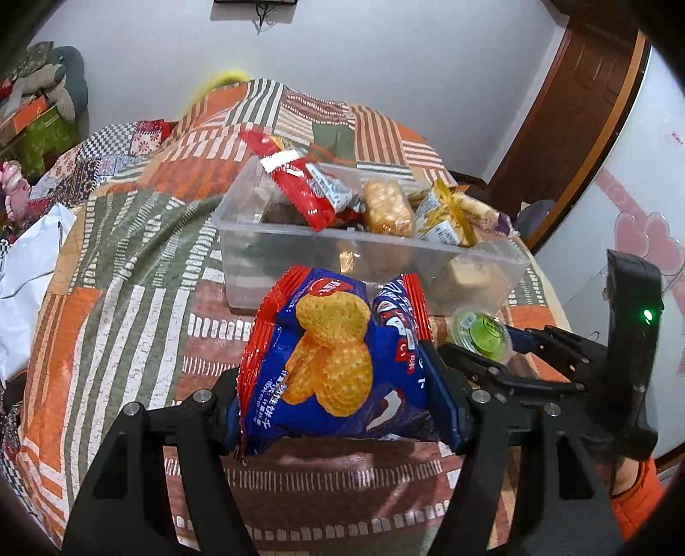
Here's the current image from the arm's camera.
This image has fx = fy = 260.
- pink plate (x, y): pink plate not found
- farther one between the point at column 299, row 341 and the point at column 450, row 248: the point at column 450, row 248
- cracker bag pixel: column 330, row 359
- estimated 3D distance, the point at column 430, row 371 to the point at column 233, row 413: 7.2cm
